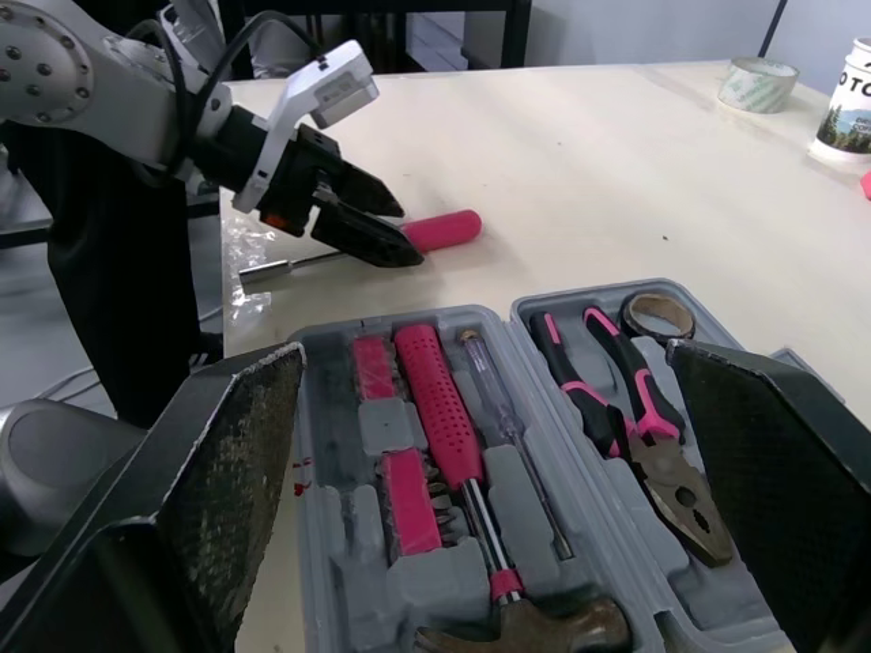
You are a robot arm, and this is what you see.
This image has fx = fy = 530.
Q1. Which way must the tape roll move to reach the pink perforated grip, left or right?
A1. left

Q2. Is the tape roll too wide relative to a 4.1cm gripper opening?
A2. yes

Q3. Judging by depth from the camera, is the tape roll farther or closer than the pink perforated grip?
A3. farther

